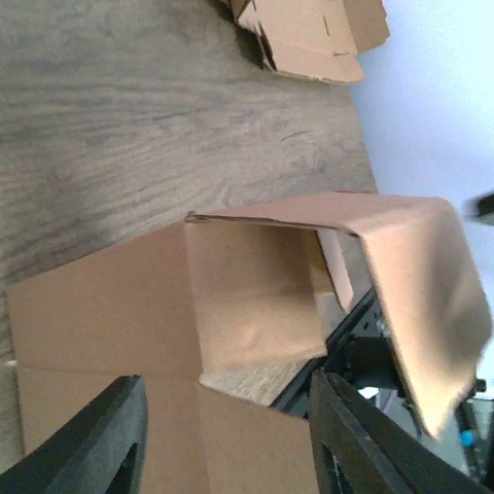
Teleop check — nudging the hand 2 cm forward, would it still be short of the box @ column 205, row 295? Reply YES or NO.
YES
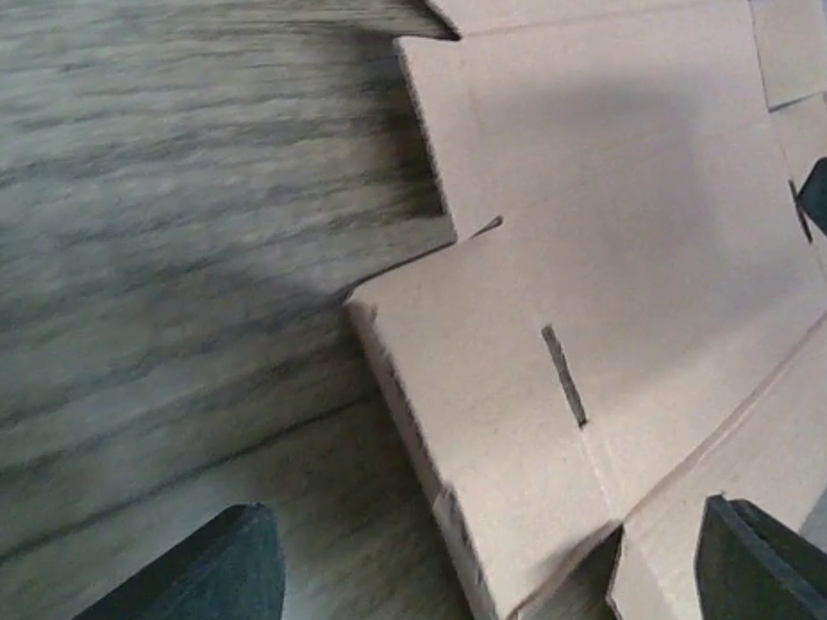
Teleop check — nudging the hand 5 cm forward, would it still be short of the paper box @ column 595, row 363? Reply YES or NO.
YES
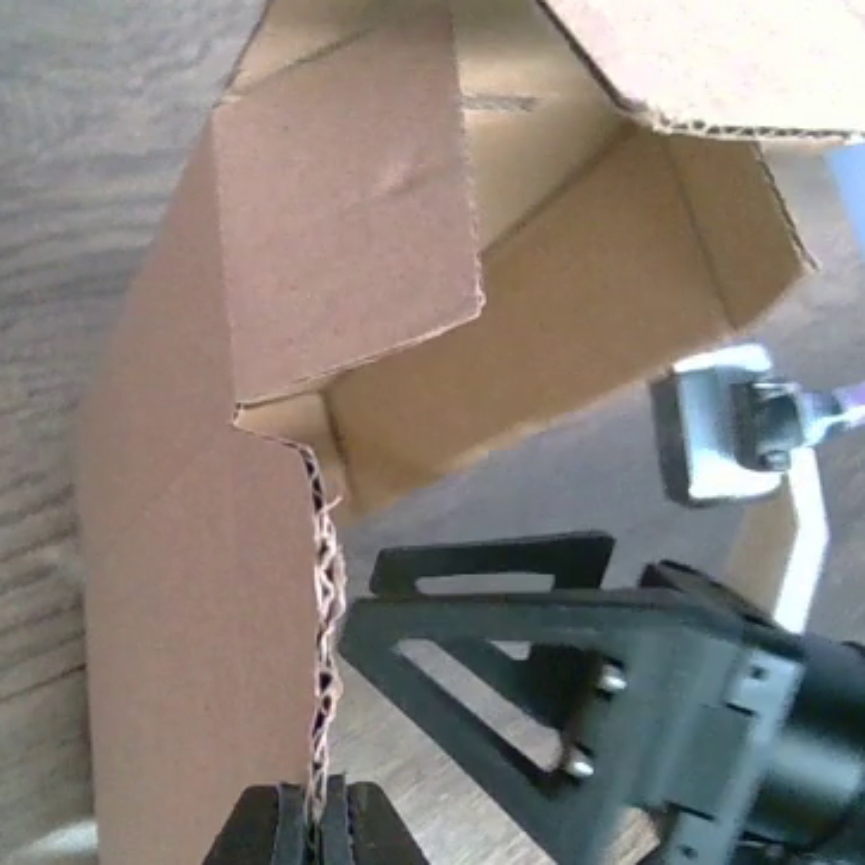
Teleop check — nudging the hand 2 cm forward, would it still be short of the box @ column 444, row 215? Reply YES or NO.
YES
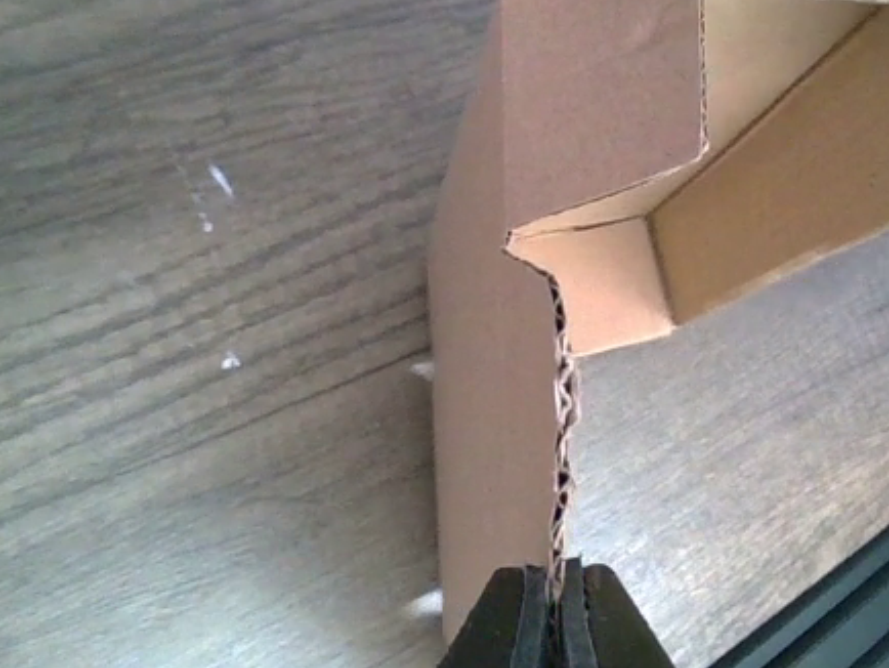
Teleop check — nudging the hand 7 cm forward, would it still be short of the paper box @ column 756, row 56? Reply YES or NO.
YES
